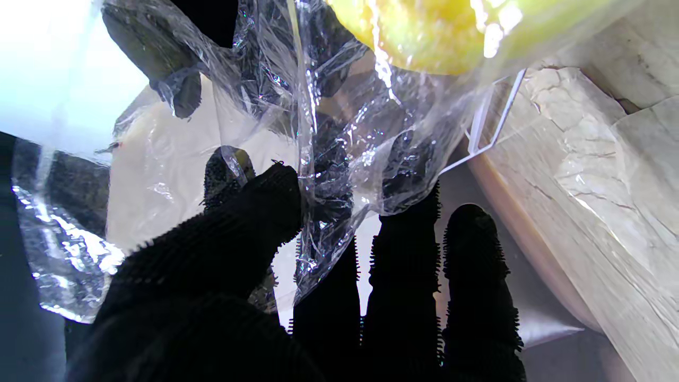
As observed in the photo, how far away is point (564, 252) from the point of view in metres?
0.38

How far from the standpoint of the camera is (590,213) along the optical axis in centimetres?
24.3

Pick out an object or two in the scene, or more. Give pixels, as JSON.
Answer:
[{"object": "film", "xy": [340, 132]}, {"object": "bun", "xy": [414, 31]}]

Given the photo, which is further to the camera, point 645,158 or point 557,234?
point 557,234

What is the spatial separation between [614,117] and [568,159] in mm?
74

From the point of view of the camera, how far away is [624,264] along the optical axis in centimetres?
23.3

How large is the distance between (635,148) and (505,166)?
30.5 cm

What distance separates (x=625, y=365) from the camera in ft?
1.23

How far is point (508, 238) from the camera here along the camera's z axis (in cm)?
47.1

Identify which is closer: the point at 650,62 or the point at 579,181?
the point at 650,62

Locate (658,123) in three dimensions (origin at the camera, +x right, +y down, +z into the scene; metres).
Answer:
(0.144, -0.034, 0.125)

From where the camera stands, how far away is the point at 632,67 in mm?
124

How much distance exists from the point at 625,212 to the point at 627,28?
12.3cm

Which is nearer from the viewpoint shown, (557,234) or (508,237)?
(557,234)

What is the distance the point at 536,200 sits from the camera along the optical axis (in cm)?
37.1

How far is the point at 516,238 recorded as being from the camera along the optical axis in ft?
1.53

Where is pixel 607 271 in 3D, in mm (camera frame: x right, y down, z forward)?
(266, 68, 275)
